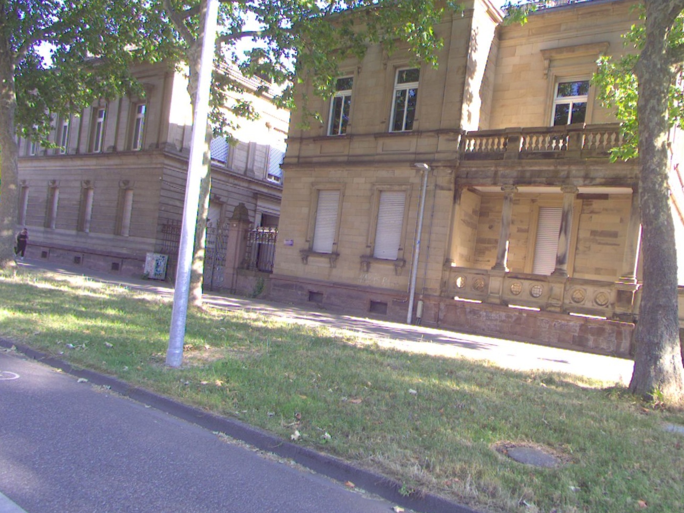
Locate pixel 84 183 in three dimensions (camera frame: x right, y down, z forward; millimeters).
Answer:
(-12484, -3388, 27770)

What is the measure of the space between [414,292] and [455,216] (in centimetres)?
246

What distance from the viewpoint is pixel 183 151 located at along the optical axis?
24.6 m

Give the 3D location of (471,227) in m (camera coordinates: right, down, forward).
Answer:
(4.08, -0.89, 16.03)

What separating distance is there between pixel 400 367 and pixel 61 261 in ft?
84.4

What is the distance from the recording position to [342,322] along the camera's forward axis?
13.8 metres

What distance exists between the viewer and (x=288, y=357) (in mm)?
7757

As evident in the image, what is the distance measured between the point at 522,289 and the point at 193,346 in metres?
8.75

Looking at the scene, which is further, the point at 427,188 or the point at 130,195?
the point at 130,195

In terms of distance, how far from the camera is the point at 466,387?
265 inches

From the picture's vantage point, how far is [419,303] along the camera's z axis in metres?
15.0

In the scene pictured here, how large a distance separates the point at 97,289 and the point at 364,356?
10637mm

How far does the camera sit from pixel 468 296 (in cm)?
1432

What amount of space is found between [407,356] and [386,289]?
23.8ft

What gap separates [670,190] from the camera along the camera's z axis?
6800 millimetres

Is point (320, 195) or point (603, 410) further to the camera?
point (320, 195)

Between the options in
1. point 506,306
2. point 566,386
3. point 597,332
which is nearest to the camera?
point 566,386

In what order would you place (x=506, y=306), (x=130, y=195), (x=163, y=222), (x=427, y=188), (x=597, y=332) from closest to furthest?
(x=597, y=332), (x=506, y=306), (x=427, y=188), (x=163, y=222), (x=130, y=195)

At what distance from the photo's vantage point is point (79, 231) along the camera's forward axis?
28.2 metres

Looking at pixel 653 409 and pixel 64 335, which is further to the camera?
pixel 64 335

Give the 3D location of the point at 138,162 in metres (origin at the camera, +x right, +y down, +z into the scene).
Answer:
(-9.05, -4.03, 25.21)

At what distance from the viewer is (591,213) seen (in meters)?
14.1

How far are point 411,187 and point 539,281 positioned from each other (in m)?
4.79
